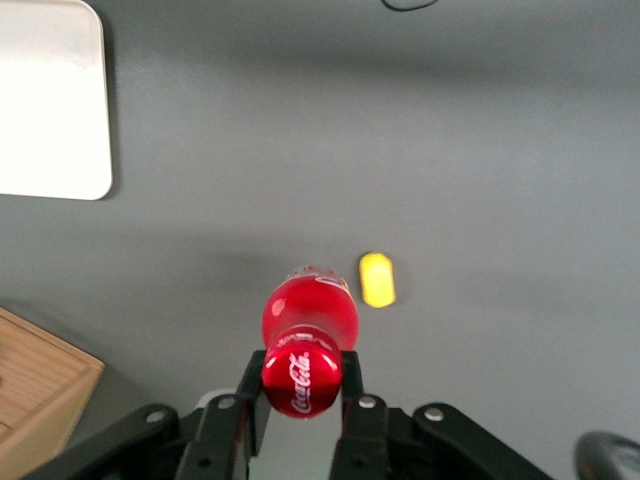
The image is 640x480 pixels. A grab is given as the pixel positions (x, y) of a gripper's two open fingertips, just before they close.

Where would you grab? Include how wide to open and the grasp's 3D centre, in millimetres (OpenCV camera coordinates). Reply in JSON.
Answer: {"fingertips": [[353, 278], [396, 274]], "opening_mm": 63, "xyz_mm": [75, 53, 571]}

